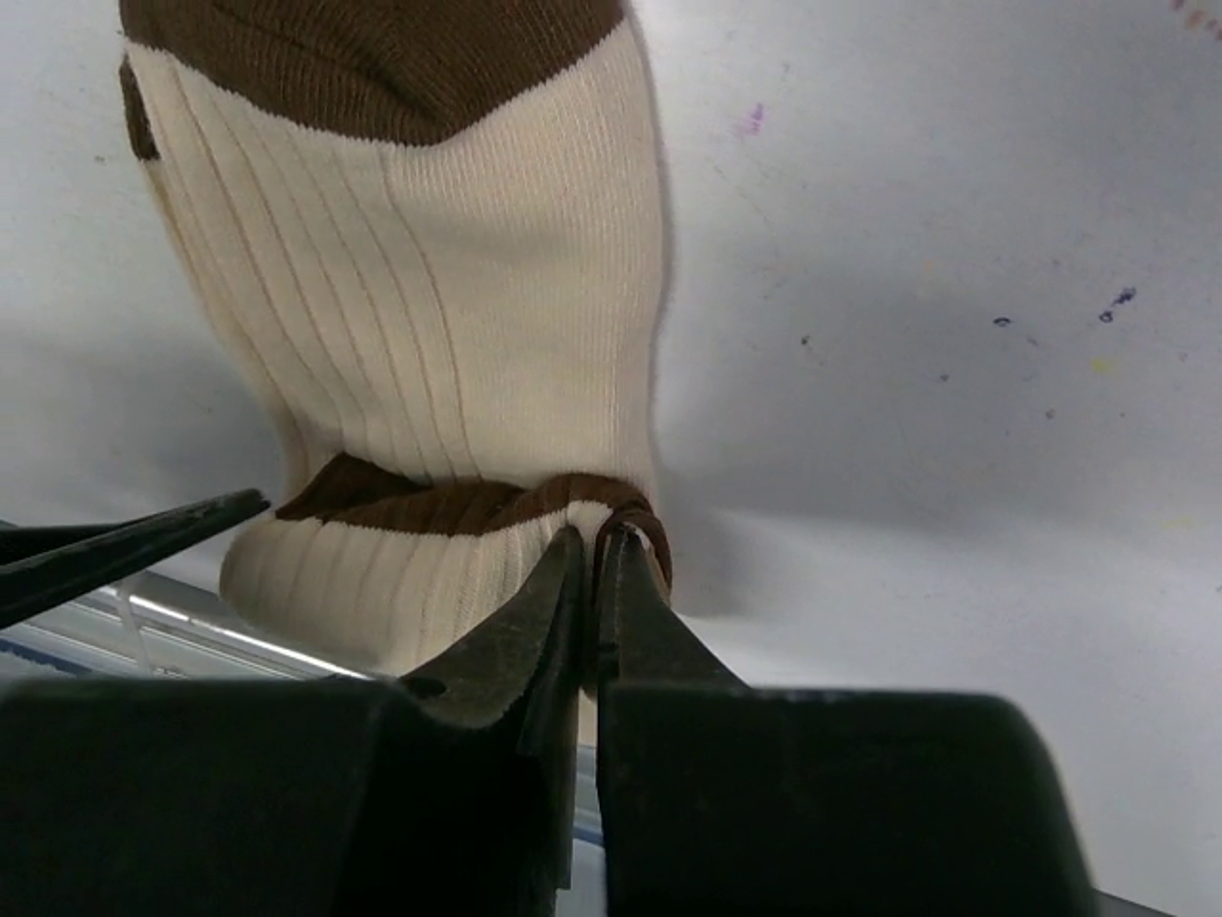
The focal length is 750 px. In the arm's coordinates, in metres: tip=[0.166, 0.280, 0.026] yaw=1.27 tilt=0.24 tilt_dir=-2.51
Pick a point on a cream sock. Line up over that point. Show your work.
Cream sock: pixel (405, 190)
Where the gripper would land: (618, 486)
Error right in the image ~ -0.029 m
Error up in the image ~ 0.069 m
Image right, in the arm's axes = (cos(yaw), sin(yaw)) = (cos(1.27), sin(1.27)) = (0.296, 0.955)
Image up, in the arm's axes = (-sin(yaw), cos(yaw)) = (-0.955, 0.296)
Move = error right * image right + error up * image up = -0.029 * (0.296, 0.955) + 0.069 * (-0.955, 0.296) = (-0.074, -0.007) m
New position = tip + move = (0.166, 0.280) + (-0.074, -0.007) = (0.092, 0.273) m
Distance to move = sqrt((-0.074)**2 + (-0.007)**2) = 0.074 m
Lined up already (within 0.02 m)? 0.074 >= 0.02, so no
